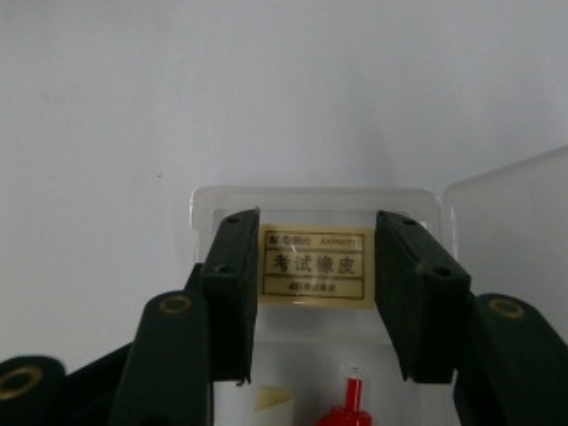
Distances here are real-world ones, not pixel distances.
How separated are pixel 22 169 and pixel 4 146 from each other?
0.012m

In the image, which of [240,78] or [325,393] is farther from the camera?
[240,78]

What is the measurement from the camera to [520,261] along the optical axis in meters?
0.126

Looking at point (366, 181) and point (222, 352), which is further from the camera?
point (366, 181)

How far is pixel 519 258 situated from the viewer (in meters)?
0.126

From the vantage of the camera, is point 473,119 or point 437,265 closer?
point 437,265

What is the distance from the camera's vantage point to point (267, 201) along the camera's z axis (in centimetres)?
13.4

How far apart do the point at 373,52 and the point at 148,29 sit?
8.9 centimetres

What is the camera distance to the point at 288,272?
0.311 feet

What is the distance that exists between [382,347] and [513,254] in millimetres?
53

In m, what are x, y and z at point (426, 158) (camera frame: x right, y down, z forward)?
(0.050, -0.019, 0.137)

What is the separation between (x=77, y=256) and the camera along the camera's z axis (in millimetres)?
131

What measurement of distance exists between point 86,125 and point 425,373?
0.449 feet

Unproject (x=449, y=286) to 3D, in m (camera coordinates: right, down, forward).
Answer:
(0.029, 0.013, 0.068)

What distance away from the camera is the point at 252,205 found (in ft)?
0.439

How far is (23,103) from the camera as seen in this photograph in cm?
14.4

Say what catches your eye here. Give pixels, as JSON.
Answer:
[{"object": "clear case", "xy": [540, 258]}]

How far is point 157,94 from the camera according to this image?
0.144 m
